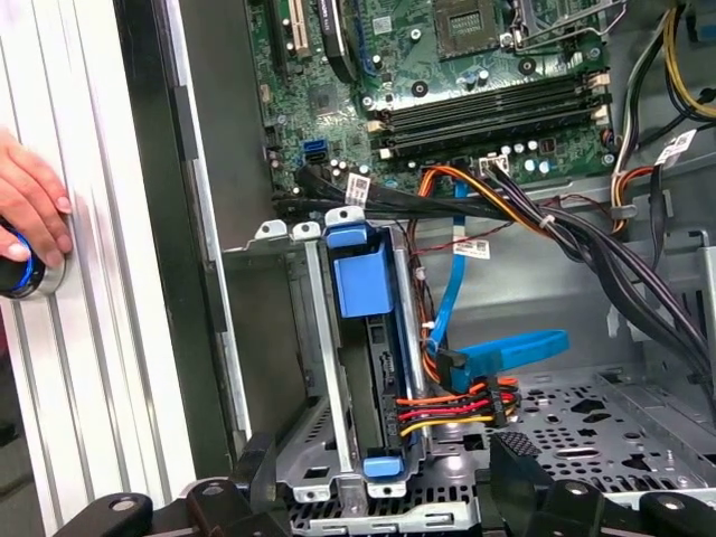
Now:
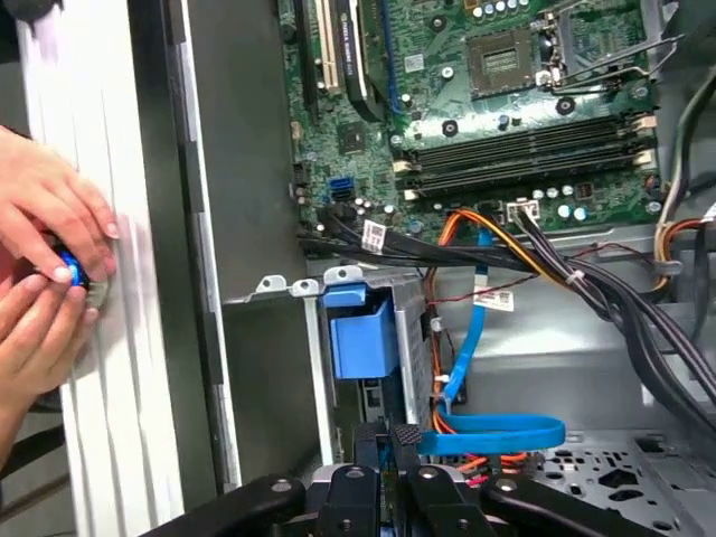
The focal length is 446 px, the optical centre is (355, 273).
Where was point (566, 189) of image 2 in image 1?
[531, 144]
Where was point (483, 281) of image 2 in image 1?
[461, 231]
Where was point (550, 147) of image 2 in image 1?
[515, 105]
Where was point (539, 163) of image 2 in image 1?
[506, 121]
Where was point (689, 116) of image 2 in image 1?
[637, 75]
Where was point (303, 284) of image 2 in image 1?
[304, 227]
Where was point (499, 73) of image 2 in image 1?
[465, 35]
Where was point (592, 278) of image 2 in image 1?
[562, 221]
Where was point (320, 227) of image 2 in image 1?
[296, 190]
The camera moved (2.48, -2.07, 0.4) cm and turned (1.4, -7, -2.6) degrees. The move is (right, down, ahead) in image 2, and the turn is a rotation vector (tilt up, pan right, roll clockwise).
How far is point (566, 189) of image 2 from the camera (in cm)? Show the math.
Match in image 1: (531, 144)
Lens distortion: small
With the camera's turn undone = (531, 144) rotated by (-1.4, 7, 2.6) degrees = (602, 158)
Disparity in x = 602 - 566 = 36 px
Pixels from centre = 602 - 355 = 247 px
Depth = (focal length * move right - pixels from centre * move ahead) / disparity = (446 * 2.48 - 247 * 0.4) / 36 = (1106.08 - 98.8) / 36 = 1007.28 / 36 = 28.0 cm
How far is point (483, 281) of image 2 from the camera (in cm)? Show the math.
Match in image 1: (461, 231)
Lens distortion: small
With the camera's turn undone = (461, 231) rotated by (-1.4, 7, 2.6) degrees = (522, 247)
Disparity in x = 522 - 483 = 39 px
Pixels from centre = 522 - 355 = 167 px
Depth = (focal length * move right - pixels from centre * move ahead) / disparity = (446 * 2.48 - 167 * 0.4) / 39 = (1106.08 - 66.8) / 39 = 1039.28 / 39 = 26.6 cm
